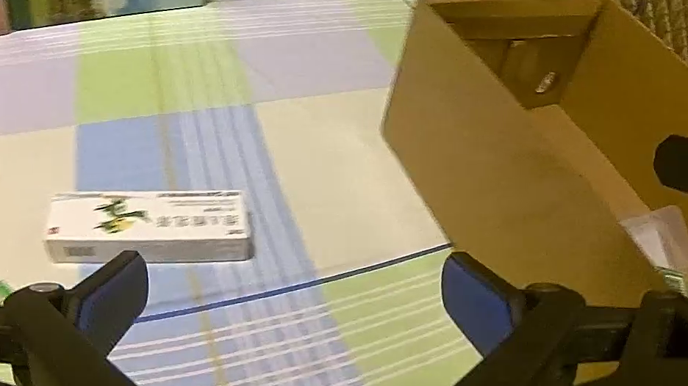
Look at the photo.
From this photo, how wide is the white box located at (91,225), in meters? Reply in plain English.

Best guess: 0.044 m.

